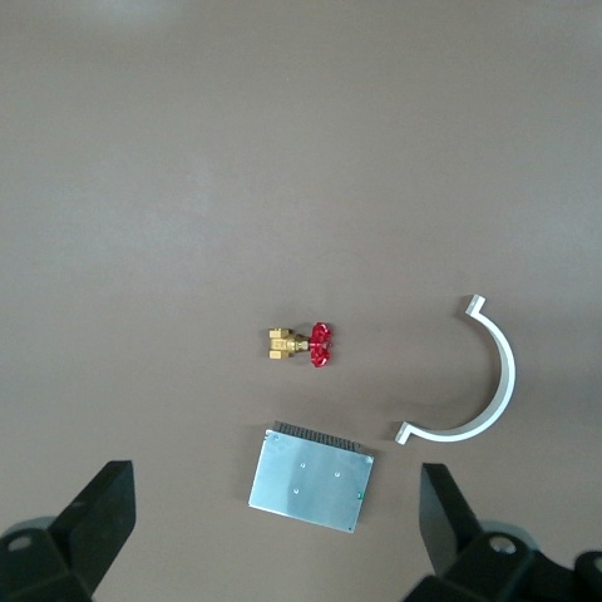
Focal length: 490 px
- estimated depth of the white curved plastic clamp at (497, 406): 22.3 in
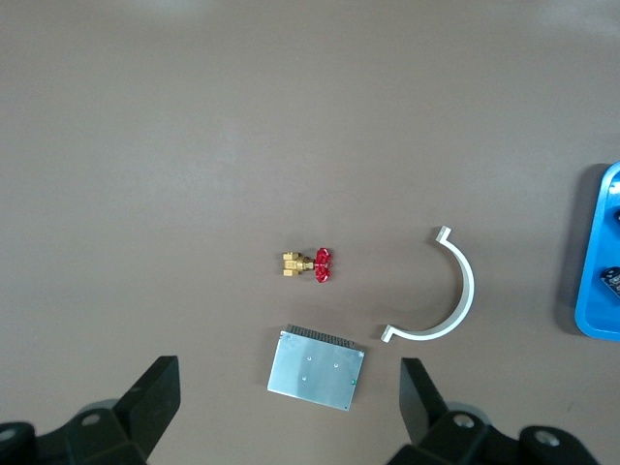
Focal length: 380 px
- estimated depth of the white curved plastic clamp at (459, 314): 22.2 in
